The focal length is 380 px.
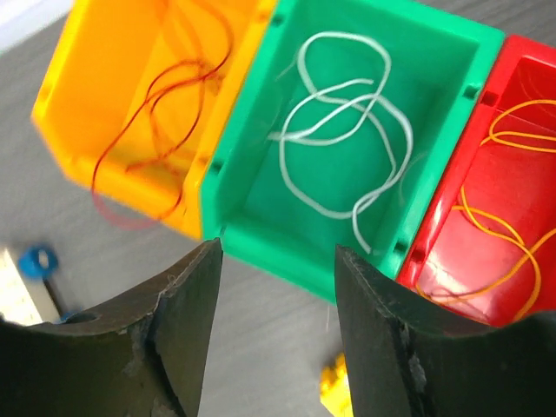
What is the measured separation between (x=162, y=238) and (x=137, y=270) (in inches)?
1.40

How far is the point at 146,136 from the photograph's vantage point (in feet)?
0.998

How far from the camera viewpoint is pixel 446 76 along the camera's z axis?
238 millimetres

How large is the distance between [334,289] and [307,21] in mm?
174

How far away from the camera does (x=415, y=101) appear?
0.868 feet

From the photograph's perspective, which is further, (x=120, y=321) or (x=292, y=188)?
(x=292, y=188)

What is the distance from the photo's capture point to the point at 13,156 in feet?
1.095

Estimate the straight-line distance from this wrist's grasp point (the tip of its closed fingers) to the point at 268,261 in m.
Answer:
0.106

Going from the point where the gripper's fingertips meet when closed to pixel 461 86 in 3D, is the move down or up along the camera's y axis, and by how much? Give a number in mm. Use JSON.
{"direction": "up", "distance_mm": 82}

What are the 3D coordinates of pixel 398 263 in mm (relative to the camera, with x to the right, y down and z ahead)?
(65, 30, 201)

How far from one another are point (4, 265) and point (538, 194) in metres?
0.406

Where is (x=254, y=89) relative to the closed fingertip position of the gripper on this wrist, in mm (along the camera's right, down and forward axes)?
(-13, -85, 64)

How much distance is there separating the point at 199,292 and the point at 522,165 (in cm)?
25.1

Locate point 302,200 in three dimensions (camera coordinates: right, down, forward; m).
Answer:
(0.019, -0.006, 0.286)

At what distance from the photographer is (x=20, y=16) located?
1.078 feet

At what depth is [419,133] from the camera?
260 mm

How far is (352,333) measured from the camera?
10.5cm

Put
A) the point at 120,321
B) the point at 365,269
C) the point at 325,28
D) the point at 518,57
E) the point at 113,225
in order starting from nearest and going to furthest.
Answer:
the point at 120,321 < the point at 365,269 < the point at 518,57 < the point at 325,28 < the point at 113,225

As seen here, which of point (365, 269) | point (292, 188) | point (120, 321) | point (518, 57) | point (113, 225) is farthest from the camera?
point (113, 225)

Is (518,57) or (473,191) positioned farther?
(473,191)

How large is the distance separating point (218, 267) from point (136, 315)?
66 mm

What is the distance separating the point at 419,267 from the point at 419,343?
0.156 metres

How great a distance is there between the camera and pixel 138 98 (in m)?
0.306

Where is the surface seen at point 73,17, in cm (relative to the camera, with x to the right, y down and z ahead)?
(-12.9, -12.0, 23.6)

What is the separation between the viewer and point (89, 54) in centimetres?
25.7

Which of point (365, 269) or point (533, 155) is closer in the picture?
point (365, 269)

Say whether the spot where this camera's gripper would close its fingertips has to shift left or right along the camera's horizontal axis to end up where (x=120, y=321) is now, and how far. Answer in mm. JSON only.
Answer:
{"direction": "left", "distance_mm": 29}
